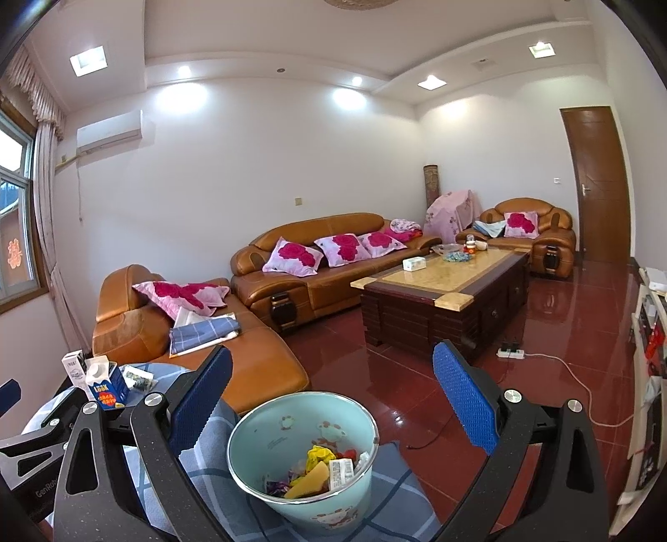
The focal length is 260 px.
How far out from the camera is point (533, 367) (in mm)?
966

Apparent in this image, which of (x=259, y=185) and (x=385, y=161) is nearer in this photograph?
(x=259, y=185)

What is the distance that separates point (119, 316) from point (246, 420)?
121.1 centimetres

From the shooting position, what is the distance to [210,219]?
2.455m

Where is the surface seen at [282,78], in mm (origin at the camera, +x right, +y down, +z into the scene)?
(-626, -2599, 2664)

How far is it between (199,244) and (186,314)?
51.93 inches

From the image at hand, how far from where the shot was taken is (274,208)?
2.823m

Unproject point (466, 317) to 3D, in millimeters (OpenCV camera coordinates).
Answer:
(615, 196, 1038)

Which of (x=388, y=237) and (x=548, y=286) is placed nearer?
(x=548, y=286)

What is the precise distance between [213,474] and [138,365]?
45.5 cm

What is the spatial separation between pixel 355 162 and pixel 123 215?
298.7 cm

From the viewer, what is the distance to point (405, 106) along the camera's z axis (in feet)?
12.773

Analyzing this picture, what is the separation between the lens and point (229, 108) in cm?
239.8

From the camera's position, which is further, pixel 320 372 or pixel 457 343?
pixel 320 372

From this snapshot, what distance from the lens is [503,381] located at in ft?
3.188

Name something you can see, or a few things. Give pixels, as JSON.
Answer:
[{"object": "pale green bin", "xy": [317, 513]}]

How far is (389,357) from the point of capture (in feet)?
4.855

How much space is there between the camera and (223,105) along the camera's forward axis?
2.353 m
